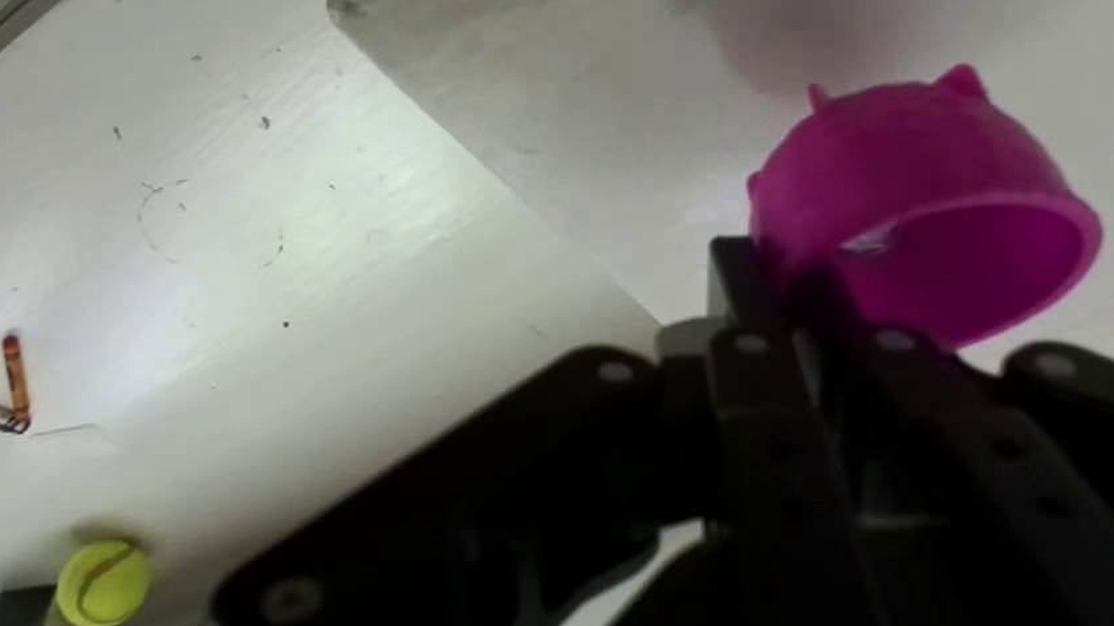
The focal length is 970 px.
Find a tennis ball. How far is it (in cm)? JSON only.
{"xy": [102, 584], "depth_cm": 73.8}
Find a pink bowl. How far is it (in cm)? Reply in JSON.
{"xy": [915, 147], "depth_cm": 15.0}
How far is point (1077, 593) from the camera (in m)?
0.076
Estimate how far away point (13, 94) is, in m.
0.456
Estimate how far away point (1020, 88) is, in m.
0.197
